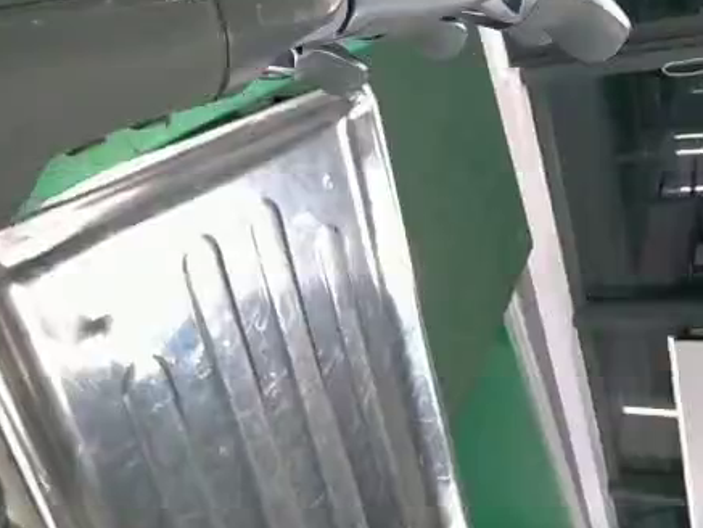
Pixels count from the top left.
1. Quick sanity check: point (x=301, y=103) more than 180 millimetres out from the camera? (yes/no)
Yes.
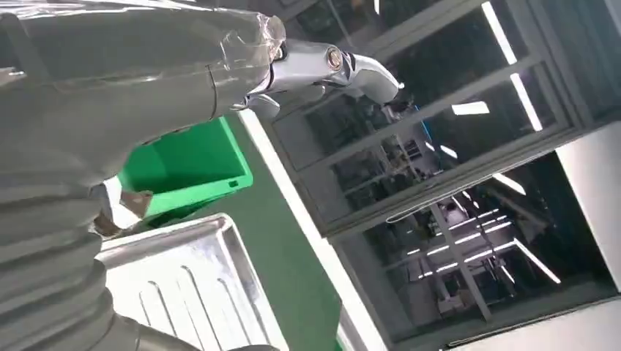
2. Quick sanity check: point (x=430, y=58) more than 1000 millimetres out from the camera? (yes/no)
Yes.
